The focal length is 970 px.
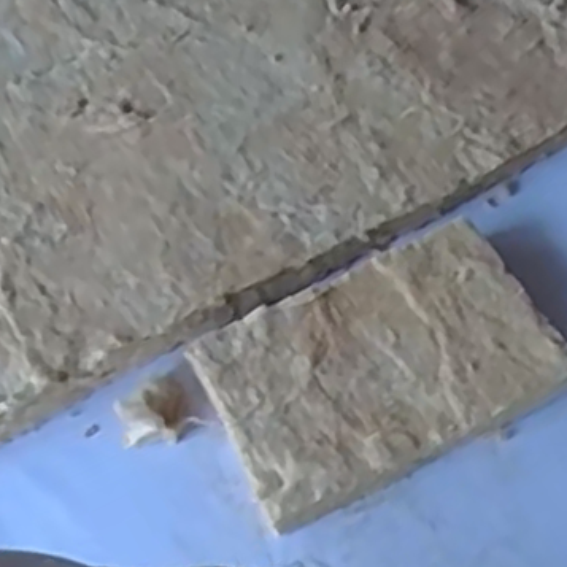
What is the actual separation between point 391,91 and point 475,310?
22.1 cm

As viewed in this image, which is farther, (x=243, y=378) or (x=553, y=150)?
(x=553, y=150)

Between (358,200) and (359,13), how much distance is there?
21.9cm

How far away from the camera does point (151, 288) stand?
683mm

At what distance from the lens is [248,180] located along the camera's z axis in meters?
0.737

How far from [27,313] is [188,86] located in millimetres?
242

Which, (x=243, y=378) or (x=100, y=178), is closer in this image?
(x=243, y=378)

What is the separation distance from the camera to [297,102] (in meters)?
0.786

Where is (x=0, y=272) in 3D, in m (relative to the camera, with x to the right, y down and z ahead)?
(-0.198, -0.007, 0.703)

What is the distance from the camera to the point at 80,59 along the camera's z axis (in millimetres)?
840

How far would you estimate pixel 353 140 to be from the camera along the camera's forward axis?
0.760 metres

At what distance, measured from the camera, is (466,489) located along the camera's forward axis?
0.601m

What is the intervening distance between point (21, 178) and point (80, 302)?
0.426ft

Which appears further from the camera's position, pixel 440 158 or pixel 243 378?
pixel 440 158

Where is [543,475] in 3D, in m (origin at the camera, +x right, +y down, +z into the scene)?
(0.166, 0.122, 0.605)

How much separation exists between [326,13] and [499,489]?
1.477 feet

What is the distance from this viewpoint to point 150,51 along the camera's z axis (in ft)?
2.771

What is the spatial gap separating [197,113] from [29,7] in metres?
0.220

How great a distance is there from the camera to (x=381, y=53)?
816 mm

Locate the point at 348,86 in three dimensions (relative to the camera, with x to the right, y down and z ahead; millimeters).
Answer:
(54, -159, 793)

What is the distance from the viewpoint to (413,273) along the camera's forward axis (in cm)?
66.9
